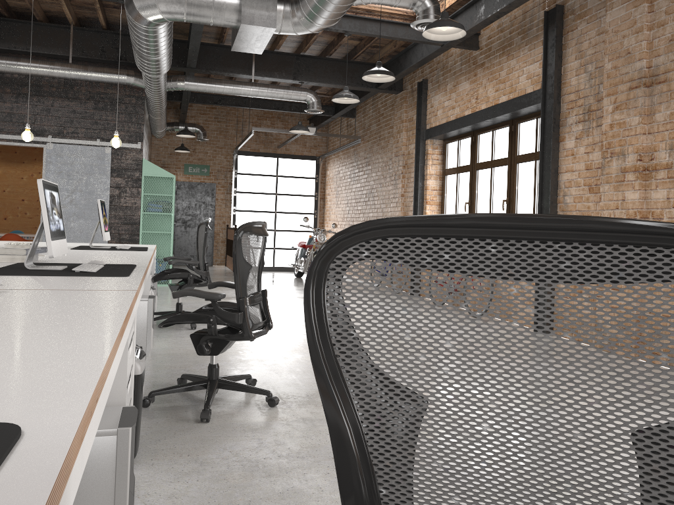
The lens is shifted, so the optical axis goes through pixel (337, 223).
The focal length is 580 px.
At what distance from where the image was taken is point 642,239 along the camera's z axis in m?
0.69

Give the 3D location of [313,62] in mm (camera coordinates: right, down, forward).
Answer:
(-405, -2781, 10109)

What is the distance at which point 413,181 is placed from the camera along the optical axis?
994 centimetres

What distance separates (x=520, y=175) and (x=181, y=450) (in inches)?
230

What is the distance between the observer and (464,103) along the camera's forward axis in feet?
27.3

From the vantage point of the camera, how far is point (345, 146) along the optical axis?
1330cm

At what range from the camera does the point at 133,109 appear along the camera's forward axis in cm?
949

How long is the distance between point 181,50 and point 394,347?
9.55m

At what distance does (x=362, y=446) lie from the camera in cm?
77

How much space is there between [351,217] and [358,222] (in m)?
0.49

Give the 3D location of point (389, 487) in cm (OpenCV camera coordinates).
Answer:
(7, 35, 77)

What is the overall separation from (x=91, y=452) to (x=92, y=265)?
1914 mm

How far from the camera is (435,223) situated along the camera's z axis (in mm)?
781

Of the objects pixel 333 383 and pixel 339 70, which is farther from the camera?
pixel 339 70

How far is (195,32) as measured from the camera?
767 cm

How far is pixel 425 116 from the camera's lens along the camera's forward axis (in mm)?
9540

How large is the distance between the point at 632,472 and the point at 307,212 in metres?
14.9

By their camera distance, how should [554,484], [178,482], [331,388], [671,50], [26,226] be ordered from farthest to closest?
[26,226], [671,50], [178,482], [331,388], [554,484]

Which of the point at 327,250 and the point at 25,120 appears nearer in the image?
the point at 327,250

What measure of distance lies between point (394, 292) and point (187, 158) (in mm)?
14442

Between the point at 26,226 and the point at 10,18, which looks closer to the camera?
the point at 10,18

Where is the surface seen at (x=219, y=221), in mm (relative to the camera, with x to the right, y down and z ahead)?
(-2991, -27, 14843)

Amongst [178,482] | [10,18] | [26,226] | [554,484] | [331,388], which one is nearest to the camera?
[554,484]
